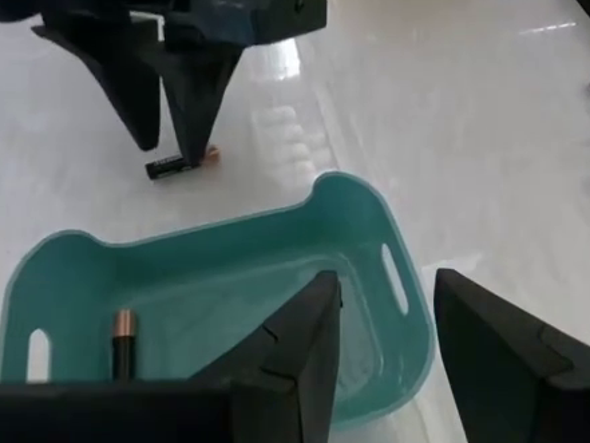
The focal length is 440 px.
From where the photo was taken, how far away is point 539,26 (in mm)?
326

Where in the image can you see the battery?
(182, 163)

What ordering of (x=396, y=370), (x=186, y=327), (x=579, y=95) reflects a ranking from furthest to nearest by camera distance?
(x=579, y=95), (x=186, y=327), (x=396, y=370)

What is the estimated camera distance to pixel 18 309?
181 millimetres

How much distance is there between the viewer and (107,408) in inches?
1.43

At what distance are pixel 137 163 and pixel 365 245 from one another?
16.0 centimetres

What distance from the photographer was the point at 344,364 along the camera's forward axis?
214mm

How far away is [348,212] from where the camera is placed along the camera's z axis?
0.209 m

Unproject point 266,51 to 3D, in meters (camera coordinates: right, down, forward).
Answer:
(-0.020, -0.128, 0.331)

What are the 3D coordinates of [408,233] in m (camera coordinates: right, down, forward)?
(0.067, 0.007, 0.249)

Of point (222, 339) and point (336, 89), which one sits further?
point (336, 89)

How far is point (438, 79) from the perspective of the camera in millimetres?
306

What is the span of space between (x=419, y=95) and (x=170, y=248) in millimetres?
197

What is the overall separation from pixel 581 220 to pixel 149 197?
0.262m

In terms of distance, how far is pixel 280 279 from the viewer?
23.9 cm

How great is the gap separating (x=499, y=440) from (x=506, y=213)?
0.208 meters

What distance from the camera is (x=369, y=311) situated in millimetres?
225

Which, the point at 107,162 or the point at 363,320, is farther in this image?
the point at 107,162
